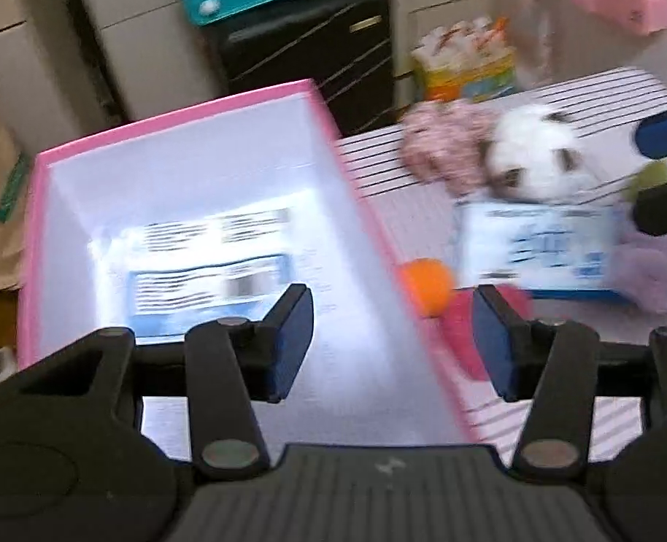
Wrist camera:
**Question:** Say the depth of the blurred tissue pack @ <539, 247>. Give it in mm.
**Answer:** 380

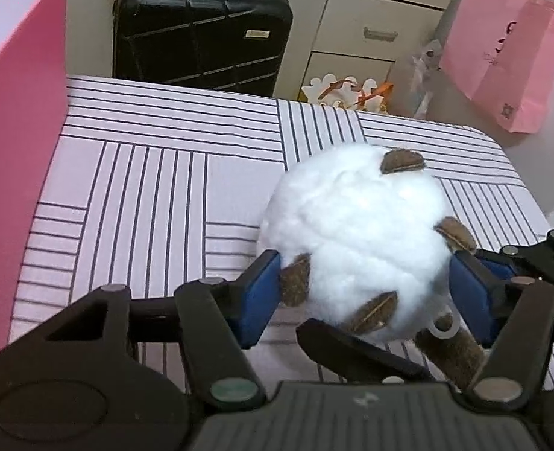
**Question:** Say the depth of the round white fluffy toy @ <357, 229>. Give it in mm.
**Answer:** 149

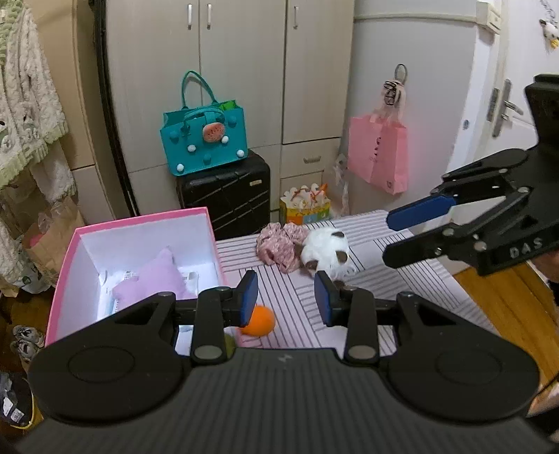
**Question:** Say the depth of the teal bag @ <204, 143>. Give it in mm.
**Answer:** 854

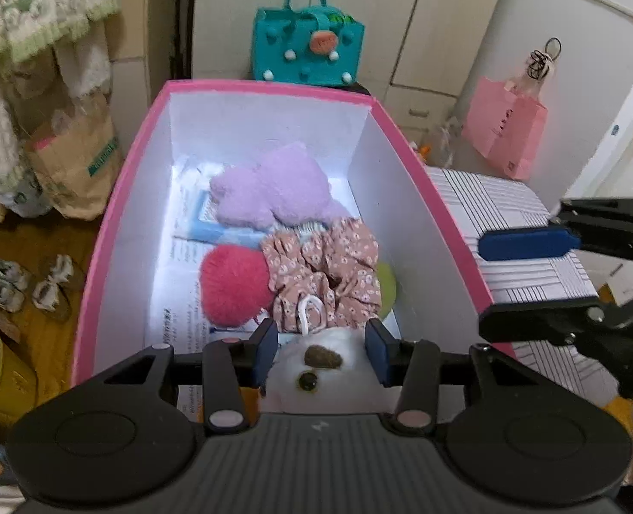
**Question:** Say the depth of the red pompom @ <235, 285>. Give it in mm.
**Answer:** 219

